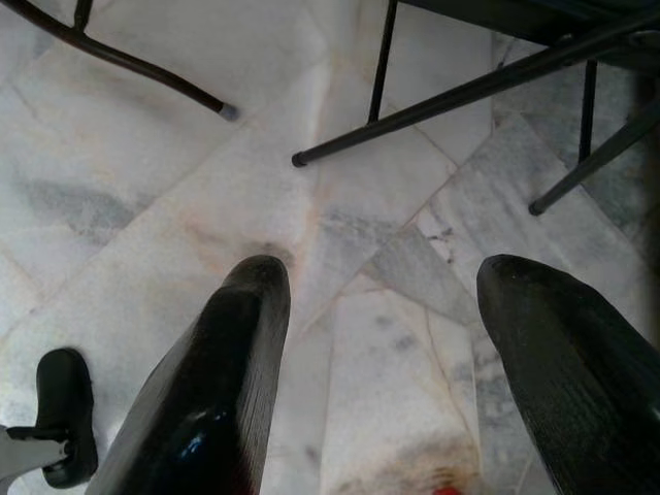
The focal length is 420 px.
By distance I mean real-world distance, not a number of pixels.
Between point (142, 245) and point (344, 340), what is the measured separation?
362 millimetres

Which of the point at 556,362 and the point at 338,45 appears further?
the point at 338,45

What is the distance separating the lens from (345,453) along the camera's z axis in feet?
2.144

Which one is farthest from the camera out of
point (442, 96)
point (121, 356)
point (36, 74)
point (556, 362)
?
point (36, 74)

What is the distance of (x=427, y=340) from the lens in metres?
0.690

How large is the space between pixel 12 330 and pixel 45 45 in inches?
18.95

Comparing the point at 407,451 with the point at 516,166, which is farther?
the point at 516,166

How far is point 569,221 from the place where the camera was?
0.750 metres

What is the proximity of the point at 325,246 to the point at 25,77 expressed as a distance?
586 millimetres

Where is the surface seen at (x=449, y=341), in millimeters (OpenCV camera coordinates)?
(196, 162, 693)

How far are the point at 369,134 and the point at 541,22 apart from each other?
25.5 centimetres

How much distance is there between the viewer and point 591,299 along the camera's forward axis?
7.1 centimetres

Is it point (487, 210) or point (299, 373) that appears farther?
point (487, 210)

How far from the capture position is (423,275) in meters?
0.705

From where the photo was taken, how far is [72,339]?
25.09 inches

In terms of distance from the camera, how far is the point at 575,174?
0.587 meters

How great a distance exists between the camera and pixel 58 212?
26.25 inches

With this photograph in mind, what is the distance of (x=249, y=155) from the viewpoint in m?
0.708

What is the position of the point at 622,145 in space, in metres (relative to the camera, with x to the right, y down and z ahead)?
(0.341, -0.117, 0.485)

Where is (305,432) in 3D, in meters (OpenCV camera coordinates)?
(-0.041, 0.295, 0.652)

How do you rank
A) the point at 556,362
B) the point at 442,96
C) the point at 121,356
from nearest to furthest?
the point at 556,362 → the point at 442,96 → the point at 121,356

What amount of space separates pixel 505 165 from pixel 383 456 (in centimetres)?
54.2

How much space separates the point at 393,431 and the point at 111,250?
53.8 cm
